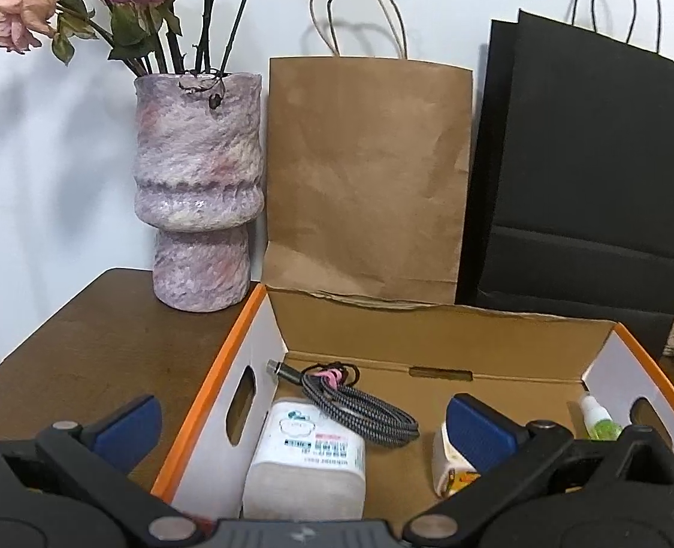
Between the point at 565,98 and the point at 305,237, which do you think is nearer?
the point at 565,98

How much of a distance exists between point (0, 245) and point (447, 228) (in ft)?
2.192

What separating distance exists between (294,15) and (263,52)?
5.5 cm

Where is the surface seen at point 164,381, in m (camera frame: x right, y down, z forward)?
(-0.144, 0.089, 0.347)

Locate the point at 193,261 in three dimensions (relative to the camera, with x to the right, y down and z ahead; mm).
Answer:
(-142, -13, 430)

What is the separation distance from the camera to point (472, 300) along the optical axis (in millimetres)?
431

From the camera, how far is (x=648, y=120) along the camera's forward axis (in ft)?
1.102

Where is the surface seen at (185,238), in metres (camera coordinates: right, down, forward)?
(-0.149, -0.035, 0.422)

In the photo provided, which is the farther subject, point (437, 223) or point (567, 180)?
point (437, 223)

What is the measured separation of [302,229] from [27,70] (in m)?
0.459

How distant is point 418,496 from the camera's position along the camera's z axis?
0.260 meters

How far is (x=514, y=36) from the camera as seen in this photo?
0.336 m

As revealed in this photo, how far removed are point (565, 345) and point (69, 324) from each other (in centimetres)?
49.0

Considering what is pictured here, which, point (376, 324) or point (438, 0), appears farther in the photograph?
point (438, 0)

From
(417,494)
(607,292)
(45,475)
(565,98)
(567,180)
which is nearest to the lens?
(45,475)

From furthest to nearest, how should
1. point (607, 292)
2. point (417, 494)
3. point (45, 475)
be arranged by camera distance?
point (607, 292) > point (417, 494) > point (45, 475)

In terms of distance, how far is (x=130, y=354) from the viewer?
1.226ft

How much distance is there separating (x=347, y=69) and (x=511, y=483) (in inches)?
16.21

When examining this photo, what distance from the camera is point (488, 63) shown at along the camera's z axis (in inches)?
16.13

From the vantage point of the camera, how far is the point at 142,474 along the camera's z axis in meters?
0.252

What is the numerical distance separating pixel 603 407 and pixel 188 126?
0.446m

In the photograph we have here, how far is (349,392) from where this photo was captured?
334 millimetres

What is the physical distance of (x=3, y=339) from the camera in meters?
0.654
